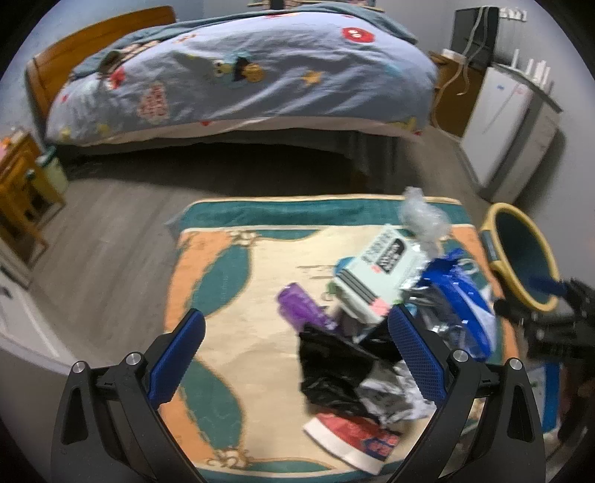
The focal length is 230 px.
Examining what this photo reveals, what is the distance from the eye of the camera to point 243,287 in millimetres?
281

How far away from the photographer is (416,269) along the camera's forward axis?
0.25 meters

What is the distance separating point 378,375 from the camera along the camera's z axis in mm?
153

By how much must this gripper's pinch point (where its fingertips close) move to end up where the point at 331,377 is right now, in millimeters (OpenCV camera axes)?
(30, 82, 47)

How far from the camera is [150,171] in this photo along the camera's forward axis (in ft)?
2.58

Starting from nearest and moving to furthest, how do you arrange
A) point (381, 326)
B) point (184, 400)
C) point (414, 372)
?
1. point (414, 372)
2. point (381, 326)
3. point (184, 400)

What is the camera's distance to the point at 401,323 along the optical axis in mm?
96

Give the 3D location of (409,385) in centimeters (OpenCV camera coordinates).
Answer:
(9.2, 11.5, 14.7)

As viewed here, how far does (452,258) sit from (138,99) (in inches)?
37.19

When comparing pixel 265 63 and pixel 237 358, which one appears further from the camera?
pixel 265 63

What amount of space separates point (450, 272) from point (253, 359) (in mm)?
244

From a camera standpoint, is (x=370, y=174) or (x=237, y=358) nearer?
(x=237, y=358)

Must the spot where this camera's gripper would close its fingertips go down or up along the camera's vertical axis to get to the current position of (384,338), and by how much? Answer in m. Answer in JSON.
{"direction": "down", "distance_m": 0.039}

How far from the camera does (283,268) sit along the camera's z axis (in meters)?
0.30

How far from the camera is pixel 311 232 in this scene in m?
0.33

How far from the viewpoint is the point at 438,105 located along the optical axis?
1.00 metres

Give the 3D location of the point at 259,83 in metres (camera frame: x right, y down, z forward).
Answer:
(-0.096, -0.400, 0.457)

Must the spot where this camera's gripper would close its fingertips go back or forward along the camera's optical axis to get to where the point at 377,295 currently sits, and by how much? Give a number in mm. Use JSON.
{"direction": "forward", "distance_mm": 88}

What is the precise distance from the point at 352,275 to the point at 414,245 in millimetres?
146

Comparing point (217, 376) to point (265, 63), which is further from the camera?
point (265, 63)

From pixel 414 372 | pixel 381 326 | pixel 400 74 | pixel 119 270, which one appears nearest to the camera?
pixel 414 372

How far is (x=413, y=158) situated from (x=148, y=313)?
44.44 inches

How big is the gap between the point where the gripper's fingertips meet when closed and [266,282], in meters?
0.16

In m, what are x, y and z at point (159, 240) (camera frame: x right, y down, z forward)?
(-0.414, -0.014, 0.597)

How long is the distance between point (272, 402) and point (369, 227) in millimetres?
276

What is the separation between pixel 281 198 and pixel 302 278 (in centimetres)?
13.9

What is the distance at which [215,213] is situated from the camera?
1.112 feet
